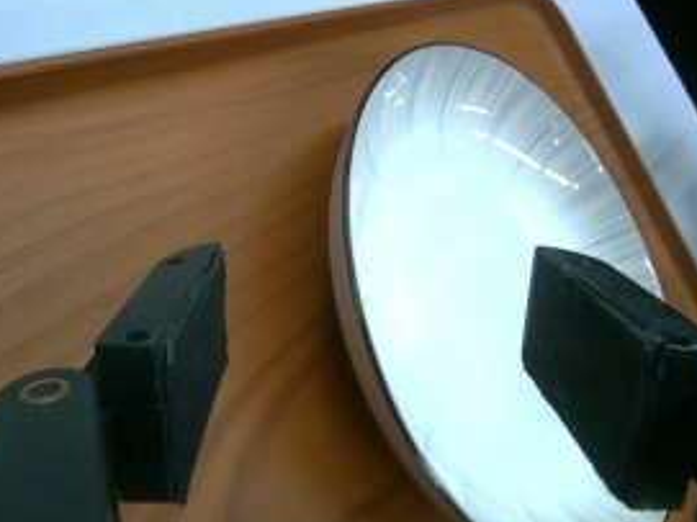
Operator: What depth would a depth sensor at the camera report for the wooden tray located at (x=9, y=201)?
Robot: The distance between the lens and the wooden tray located at (x=9, y=201) is 12.0 centimetres.
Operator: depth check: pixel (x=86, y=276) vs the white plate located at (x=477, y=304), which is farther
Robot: Between pixel (x=86, y=276) and the white plate located at (x=477, y=304), the one lying at greater depth is the white plate located at (x=477, y=304).
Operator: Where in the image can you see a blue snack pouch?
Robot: I don't see the blue snack pouch anywhere in the frame.
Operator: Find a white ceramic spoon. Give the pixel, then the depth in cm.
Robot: I can't answer that: there isn't a white ceramic spoon in the photo.
